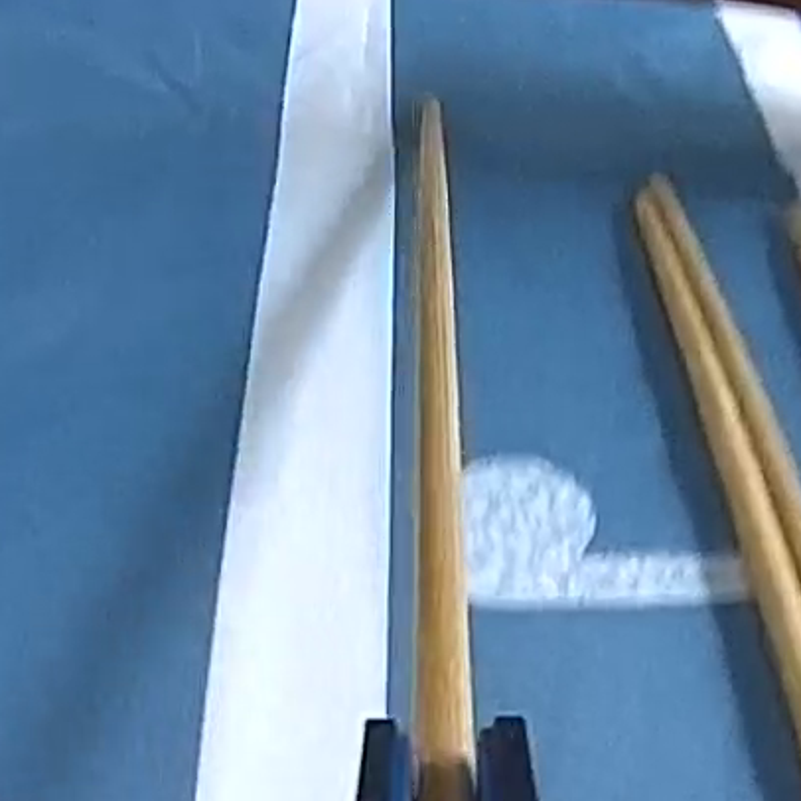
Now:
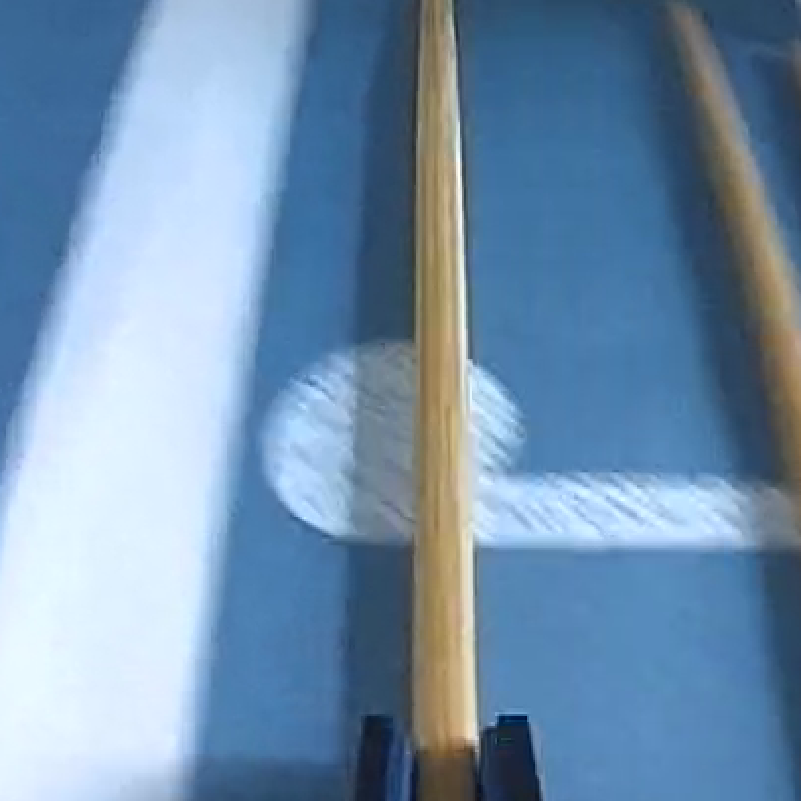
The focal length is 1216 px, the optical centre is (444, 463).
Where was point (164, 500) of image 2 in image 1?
[336, 579]
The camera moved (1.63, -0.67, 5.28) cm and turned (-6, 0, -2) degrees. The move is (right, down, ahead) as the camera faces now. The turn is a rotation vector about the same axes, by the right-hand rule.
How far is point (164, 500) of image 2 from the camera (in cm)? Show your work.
Same point in image 1: (336, 579)
Lens distortion: small
With the camera's turn undone = (336, 579) rotated by (6, 0, 2) degrees = (335, 448)
Parallax in x = 335 - 164 = 171 px
Pixels from centre = 335 - 444 = -109 px
Depth = (focal length × move right - pixels from centre × move ahead) / parallax = (1216 × 1.63 - (-109) × 5.28) / 171 = (1982.08 - (-575.52)) / 171 = 2557.6 / 171 = 15.0 cm
